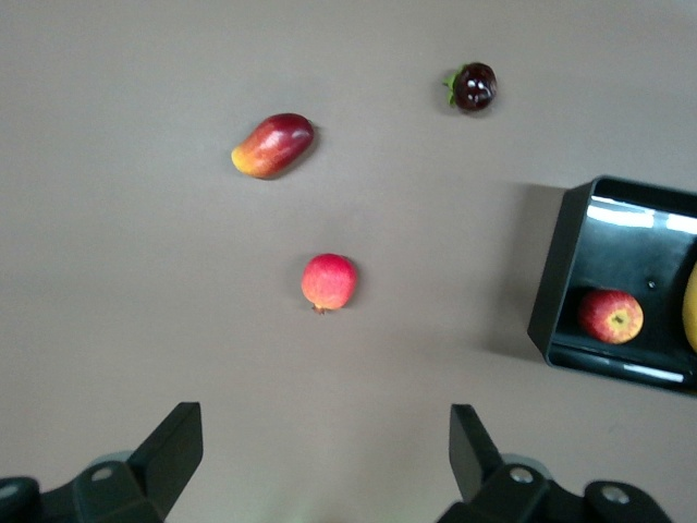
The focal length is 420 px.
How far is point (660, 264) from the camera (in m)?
0.596
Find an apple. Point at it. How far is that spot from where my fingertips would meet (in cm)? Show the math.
Where the fingertips would meet: pixel (325, 425), depth ≈ 16.4 cm
Apple: pixel (611, 315), depth ≈ 54.5 cm
Forward = object depth - fingertip depth = 54.5 - 16.4 = 38.1 cm
Right of the fingertips ≈ 34.8 cm
Down from the fingertips ≈ 0.2 cm
Total distance = √(forward² + right² + down²) = √(38.1² + 34.8² + 0.2²) = 51.6 cm
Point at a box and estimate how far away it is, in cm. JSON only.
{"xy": [625, 234], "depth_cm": 59.5}
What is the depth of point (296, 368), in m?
0.665
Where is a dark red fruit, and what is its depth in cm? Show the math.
Location: (473, 84)
Edges: (450, 94), (496, 80)
Size in pixels = √((496 - 450)² + (94 - 80)²) = 48 px
Actual size ≈ 5.9 cm
Distance from the camera = focal length × actual size / size in pixels = 420 × 5.9 / 48 = 51.6 cm
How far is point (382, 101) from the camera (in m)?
0.600
